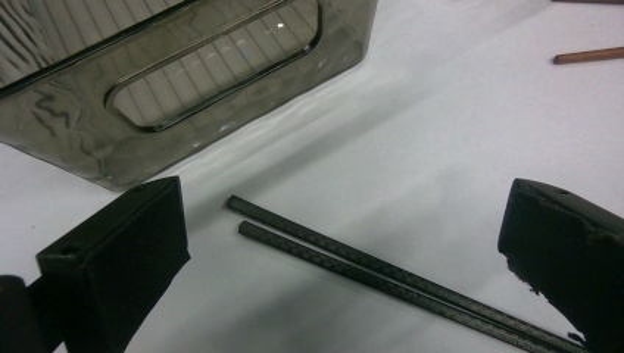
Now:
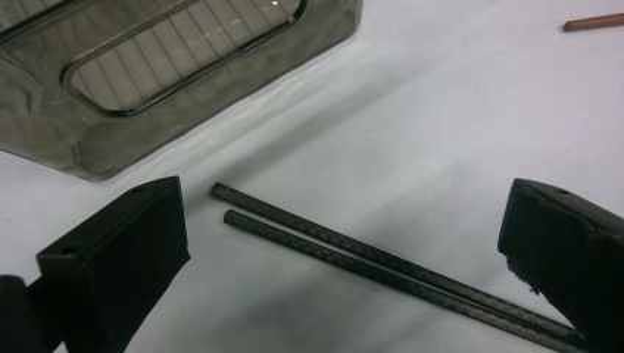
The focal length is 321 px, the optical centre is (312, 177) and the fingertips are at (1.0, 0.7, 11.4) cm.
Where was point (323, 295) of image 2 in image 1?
[322, 299]
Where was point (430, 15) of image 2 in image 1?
[431, 46]
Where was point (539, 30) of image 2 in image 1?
[531, 62]
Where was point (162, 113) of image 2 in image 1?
[183, 130]
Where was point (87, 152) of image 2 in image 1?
[112, 164]
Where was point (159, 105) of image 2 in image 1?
[183, 122]
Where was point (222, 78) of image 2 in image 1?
[240, 99]
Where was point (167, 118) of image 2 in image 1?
[187, 134]
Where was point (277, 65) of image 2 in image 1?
[290, 88]
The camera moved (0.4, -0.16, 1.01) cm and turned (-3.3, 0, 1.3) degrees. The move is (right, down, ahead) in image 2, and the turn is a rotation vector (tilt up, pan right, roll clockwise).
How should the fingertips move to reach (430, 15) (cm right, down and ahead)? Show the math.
Match in image 1: (431, 46)
Lens distortion: small
Without the rotation = (431, 46) rotated by (3.3, 0, -1.3) degrees = (431, 21)
Disparity in y = 21 - 15 = 6 px, too small to triangulate
Depth by eye ≈ 16.3 cm
Right of the camera = (x - centre x) × depth / focal length = (430 - 312) × 16.3 / 321 = 6.0 cm
Down from the camera = (y - centre y) × depth / focal length = (15 - 177) × 16.3 / 321 = -8.2 cm
From the fingertips = (right, down, depth) - fingertips = (6.0, -8.2, 16.3) - (1.0, 0.7, 11.4) = (5.0, -8.9, 4.9) cm
Between the fingers? no
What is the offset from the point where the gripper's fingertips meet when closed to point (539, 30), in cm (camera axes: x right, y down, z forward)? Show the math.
Match in image 1: (531, 62)
Lens distortion: small
Without the rotation = (531, 62) rotated by (3.3, 0, -1.3) degrees = (533, 36)
Disparity in x = 533 - 539 = -6 px, too small to triangulate
Depth by eye ≈ 15.8 cm
Right of the camera = (x - centre x) × depth / focal length = (539 - 312) × 15.8 / 321 = 11.2 cm
Down from the camera = (y - centre y) × depth / focal length = (30 - 177) × 15.8 / 321 = -7.2 cm
From the fingertips = (right, down, depth) - fingertips = (11.2, -7.2, 15.8) - (1.0, 0.7, 11.4) = (10.2, -7.9, 4.4) cm
Between the fingers? no
